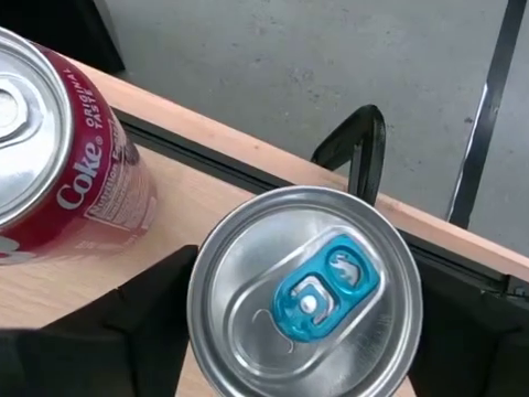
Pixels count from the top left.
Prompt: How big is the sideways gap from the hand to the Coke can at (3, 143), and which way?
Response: Left by 7.1 cm.

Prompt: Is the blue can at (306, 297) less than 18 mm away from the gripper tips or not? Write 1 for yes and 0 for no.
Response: 0

